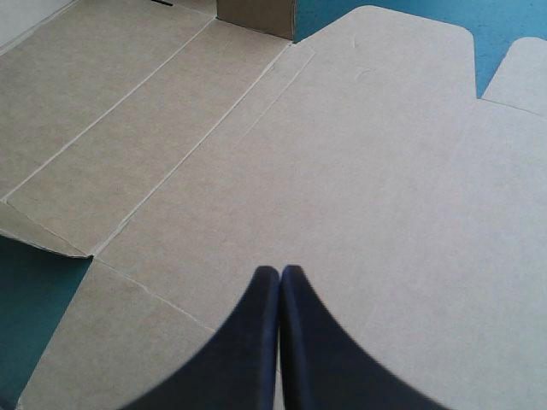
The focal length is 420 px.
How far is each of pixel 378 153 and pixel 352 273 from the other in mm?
110

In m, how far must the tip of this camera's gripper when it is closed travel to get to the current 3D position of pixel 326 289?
0.159

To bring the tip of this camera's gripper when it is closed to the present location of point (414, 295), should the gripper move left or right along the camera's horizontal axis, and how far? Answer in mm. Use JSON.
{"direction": "right", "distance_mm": 89}

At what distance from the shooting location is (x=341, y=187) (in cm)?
32.3

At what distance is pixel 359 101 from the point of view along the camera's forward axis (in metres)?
0.379

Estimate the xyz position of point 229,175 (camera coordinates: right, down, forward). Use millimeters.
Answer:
(-35, -8, 336)

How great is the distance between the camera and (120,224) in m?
0.313

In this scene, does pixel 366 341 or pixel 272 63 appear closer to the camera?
pixel 366 341

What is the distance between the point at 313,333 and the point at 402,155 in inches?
10.97

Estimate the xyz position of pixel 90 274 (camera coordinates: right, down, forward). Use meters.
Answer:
(-0.124, 0.061, 0.290)

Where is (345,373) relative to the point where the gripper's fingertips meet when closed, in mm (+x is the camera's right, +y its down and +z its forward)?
(10, -2, -53)

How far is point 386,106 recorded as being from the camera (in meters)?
0.373

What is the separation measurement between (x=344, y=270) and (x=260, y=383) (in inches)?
8.80

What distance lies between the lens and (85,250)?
0.988 ft

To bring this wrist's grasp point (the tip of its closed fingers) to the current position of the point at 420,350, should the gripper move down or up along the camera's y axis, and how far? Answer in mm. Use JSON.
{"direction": "down", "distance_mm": 65}

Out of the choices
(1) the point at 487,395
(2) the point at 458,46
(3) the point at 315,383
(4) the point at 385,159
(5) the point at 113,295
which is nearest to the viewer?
(3) the point at 315,383

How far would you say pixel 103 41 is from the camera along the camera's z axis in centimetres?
45.5

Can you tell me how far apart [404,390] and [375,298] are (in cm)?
21.4

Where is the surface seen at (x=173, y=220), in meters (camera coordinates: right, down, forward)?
(-0.073, 0.026, 0.313)

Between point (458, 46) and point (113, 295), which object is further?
point (458, 46)

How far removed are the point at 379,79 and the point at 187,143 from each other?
0.187m

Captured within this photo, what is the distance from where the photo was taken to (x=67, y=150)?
361 mm

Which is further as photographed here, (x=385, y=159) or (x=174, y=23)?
(x=174, y=23)

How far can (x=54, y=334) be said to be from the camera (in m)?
0.266

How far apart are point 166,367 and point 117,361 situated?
3.0cm

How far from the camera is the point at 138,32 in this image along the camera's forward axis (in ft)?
1.517

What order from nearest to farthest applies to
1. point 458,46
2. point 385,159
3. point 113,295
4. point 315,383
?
point 315,383 → point 113,295 → point 385,159 → point 458,46
